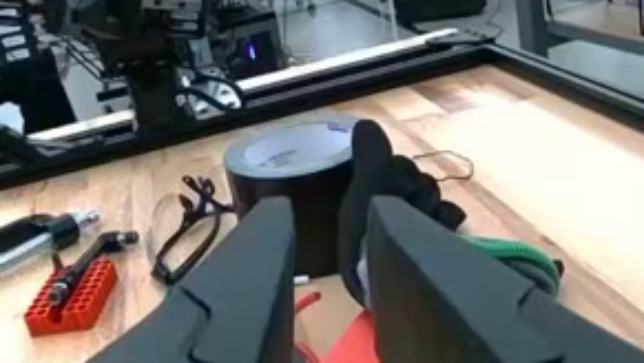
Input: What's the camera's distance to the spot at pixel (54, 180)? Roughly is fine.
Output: I'd estimate 73 cm.
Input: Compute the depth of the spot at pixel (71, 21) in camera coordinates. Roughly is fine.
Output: Around 51 cm.
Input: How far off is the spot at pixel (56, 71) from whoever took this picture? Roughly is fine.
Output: Its depth is about 243 cm.
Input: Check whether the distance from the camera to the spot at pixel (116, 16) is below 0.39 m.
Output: No
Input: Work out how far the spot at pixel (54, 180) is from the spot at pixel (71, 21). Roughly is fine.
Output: 26 cm
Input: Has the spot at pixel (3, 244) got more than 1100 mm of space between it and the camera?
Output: No
